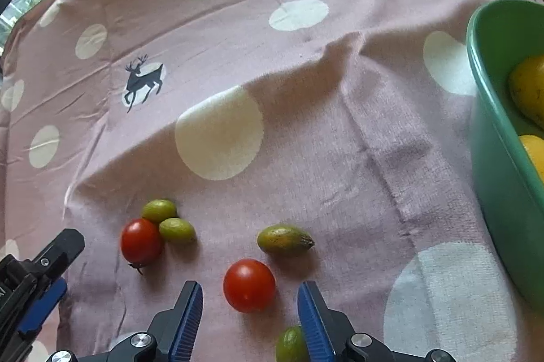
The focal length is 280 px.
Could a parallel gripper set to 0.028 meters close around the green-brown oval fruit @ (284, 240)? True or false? True.
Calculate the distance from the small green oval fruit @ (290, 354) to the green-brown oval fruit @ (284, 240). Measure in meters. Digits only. 0.058
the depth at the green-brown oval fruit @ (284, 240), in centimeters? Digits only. 14.2
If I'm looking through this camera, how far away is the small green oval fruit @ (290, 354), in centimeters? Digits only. 11.8
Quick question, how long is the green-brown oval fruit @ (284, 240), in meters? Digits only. 0.031
